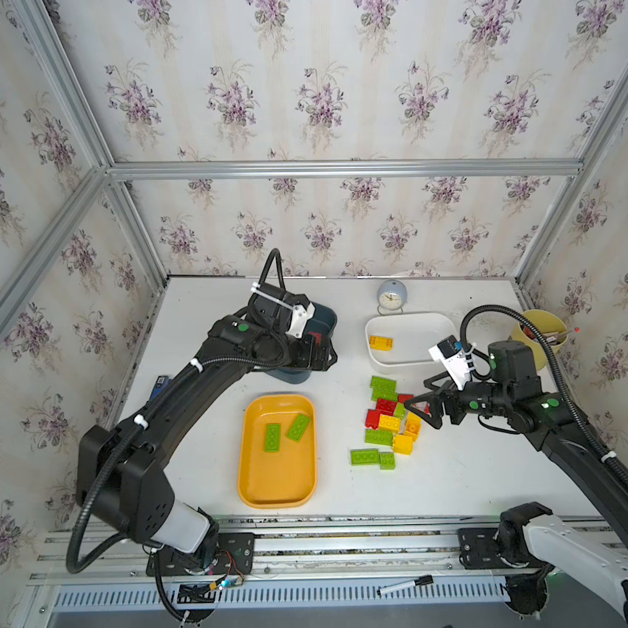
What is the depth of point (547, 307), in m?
1.183
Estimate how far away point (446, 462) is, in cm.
87.3
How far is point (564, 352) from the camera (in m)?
1.098
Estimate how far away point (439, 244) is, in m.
1.215
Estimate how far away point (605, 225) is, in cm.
94.8
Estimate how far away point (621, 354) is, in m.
0.899
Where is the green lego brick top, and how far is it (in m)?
(380, 388), 0.980 m
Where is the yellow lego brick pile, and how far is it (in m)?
(402, 444), 0.865 m
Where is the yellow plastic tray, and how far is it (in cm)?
(278, 436), 90.8 cm
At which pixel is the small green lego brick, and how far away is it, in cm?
(388, 460), 85.2 cm
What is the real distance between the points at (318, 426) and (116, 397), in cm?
54.4
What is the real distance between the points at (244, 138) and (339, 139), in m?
0.242
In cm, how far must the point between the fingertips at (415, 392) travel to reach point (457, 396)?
10.4
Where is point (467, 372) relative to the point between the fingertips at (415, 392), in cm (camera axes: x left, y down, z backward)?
-7.6, -5.2, 7.6
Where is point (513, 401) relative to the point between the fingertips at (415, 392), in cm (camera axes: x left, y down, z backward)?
-12.0, -1.8, 15.9
